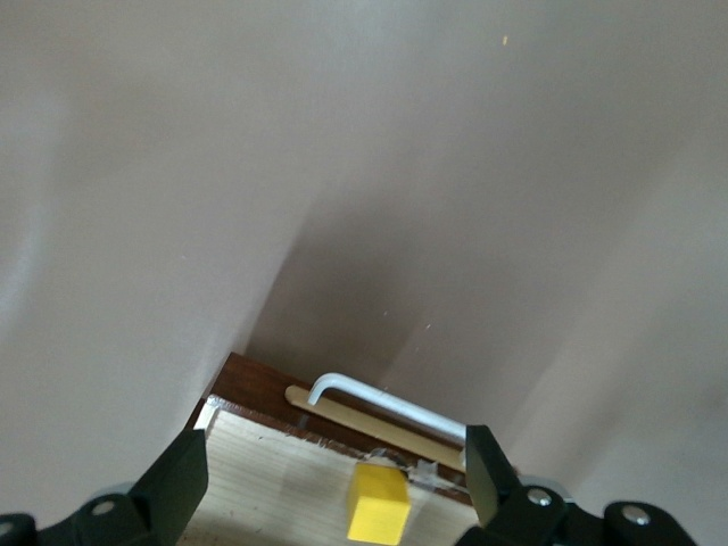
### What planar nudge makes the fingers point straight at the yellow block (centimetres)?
Right: 2.3 cm / down: 17.1 cm.

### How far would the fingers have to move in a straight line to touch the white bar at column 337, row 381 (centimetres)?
About 22.1 cm.

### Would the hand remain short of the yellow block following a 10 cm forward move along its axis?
Yes.

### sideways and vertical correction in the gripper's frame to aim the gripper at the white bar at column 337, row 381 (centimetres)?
Left: 1.3 cm / down: 5.8 cm.

